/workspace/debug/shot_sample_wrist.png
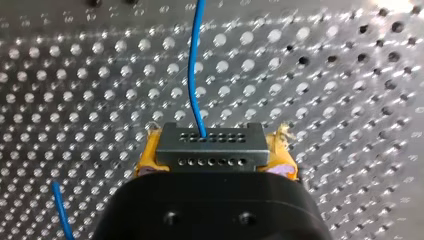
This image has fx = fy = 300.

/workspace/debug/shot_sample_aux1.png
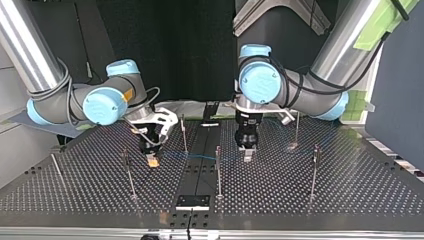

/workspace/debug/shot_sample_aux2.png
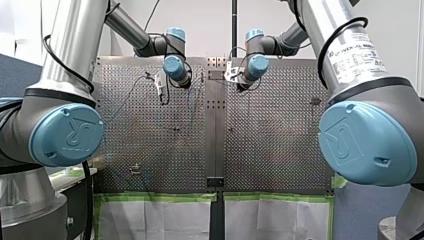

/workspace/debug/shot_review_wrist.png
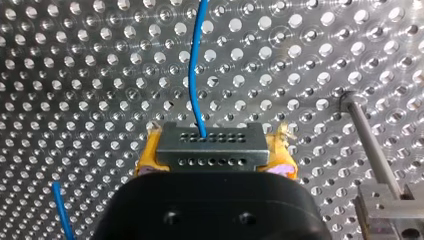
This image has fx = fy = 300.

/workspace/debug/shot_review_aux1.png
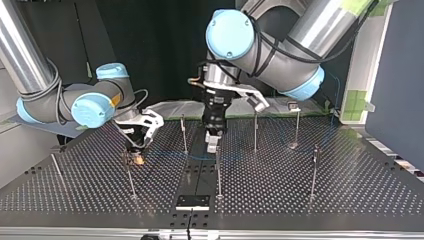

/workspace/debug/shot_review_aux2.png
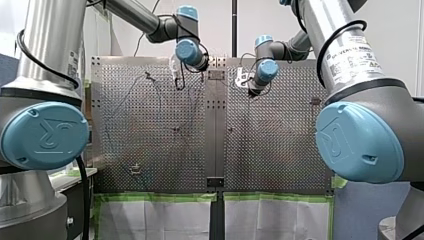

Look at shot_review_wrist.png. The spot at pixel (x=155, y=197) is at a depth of 7.8 centimetres.
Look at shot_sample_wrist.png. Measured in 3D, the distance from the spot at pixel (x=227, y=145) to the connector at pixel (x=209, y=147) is 0.7 centimetres.
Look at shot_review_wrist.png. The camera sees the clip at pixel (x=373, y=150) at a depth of 15.9 centimetres.
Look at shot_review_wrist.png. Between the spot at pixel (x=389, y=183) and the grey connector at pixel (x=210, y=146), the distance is 8.3 centimetres.
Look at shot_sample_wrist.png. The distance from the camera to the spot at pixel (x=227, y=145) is 11.6 centimetres.
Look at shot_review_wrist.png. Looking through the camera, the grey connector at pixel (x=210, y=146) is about 11.5 centimetres away.
